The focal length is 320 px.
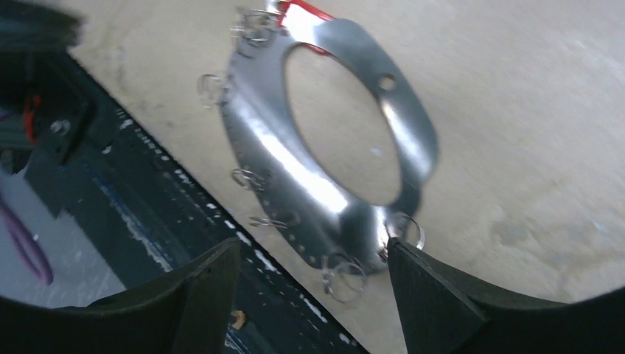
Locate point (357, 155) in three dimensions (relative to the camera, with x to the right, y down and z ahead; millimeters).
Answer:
(23, -15, 190)

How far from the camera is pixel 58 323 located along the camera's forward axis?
0.04 metres

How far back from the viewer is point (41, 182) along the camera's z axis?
0.30 meters

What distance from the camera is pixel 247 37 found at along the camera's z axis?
21.8cm

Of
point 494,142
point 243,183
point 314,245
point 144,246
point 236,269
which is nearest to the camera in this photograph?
point 236,269

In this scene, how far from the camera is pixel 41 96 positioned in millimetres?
299

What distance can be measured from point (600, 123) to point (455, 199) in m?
0.07

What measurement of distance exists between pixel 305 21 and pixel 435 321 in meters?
0.18

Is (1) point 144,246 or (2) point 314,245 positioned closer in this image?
(2) point 314,245

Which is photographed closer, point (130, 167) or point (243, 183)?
point (243, 183)

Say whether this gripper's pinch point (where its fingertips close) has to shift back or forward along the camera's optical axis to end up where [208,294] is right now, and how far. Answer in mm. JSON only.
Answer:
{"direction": "back", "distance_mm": 44}

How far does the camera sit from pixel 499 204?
16.1 centimetres

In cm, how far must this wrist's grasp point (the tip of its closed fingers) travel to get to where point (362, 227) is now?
5.1

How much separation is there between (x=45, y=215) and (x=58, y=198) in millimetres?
26

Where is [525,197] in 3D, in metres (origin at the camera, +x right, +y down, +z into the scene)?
(0.102, 0.008, 0.156)

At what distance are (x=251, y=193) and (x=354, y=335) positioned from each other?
11.1 centimetres

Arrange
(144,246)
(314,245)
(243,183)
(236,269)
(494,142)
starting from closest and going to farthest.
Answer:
(236,269), (494,142), (314,245), (243,183), (144,246)

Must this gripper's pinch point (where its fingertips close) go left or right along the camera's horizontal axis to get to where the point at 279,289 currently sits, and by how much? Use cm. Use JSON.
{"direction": "left", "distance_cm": 2.3}

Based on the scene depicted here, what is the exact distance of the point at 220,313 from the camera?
0.11 metres

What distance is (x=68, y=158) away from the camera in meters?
0.29

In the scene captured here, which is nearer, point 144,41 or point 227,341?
point 227,341

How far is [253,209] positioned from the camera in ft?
0.71

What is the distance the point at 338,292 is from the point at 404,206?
6.7 centimetres

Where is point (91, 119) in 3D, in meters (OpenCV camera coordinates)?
(-0.201, -0.054, 0.281)

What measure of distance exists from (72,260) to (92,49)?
0.19m

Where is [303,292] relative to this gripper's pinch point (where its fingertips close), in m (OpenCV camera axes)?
(-0.007, 0.035, 0.057)

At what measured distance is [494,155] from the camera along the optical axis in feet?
0.53
